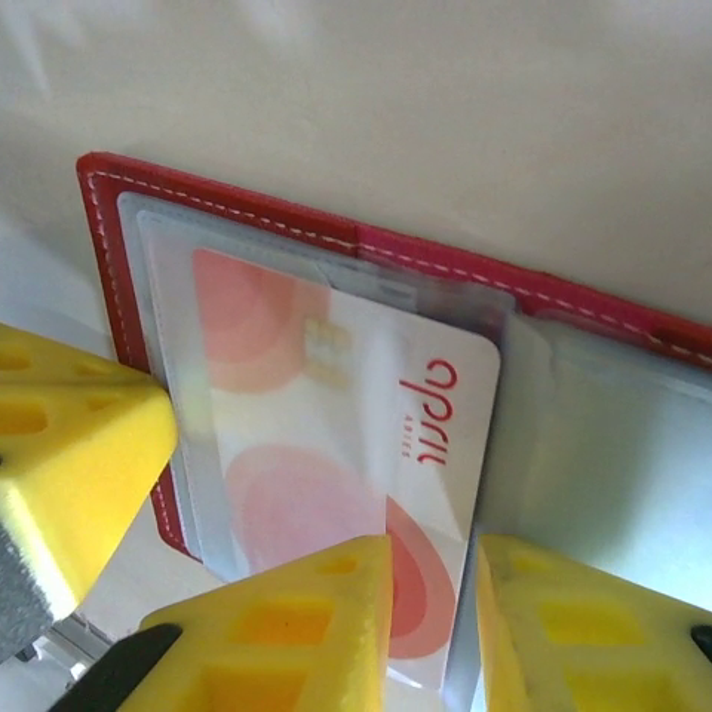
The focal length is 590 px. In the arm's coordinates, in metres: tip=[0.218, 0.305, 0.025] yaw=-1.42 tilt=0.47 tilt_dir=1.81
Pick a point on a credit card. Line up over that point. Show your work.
Credit card: pixel (358, 430)
Where the gripper would land: (452, 537)
Gap right in the image: about -0.019 m
Gap up in the image: about 0.016 m
Image right, in the arm's axes = (cos(yaw), sin(yaw)) = (cos(-1.42), sin(-1.42)) = (0.150, -0.989)
Image up, in the arm's axes = (-sin(yaw), cos(yaw)) = (0.989, 0.150)
Move = gap right * image right + gap up * image up = -0.019 * (0.150, -0.989) + 0.016 * (0.989, 0.150) = (0.013, 0.021) m
Target = tip + move = (0.218, 0.305) + (0.013, 0.021) = (0.231, 0.326) m
Distance to move = sqrt(0.013^2 + 0.021^2) = 0.025 m
Lined up already (within 0.02 m)? 0.025 >= 0.02, so no
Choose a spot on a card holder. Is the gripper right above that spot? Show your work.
Card holder: pixel (402, 260)
Where the gripper would land: (452, 537)
Gap right in the image: about -0.011 m
Gap up in the image: about 0.046 m
Image right, in the arm's axes = (cos(yaw), sin(yaw)) = (cos(-1.42), sin(-1.42)) = (0.150, -0.989)
Image up, in the arm's axes = (-sin(yaw), cos(yaw)) = (0.989, 0.150)
Move = gap right * image right + gap up * image up = -0.011 * (0.150, -0.989) + 0.046 * (0.989, 0.150) = (0.044, 0.018) m
Target = tip + move = (0.218, 0.305) + (0.044, 0.018) = (0.262, 0.323) m
Distance to move = sqrt(0.044^2 + 0.018^2) = 0.048 m
Lined up (within 0.02 m)? 0.048 >= 0.02, so no
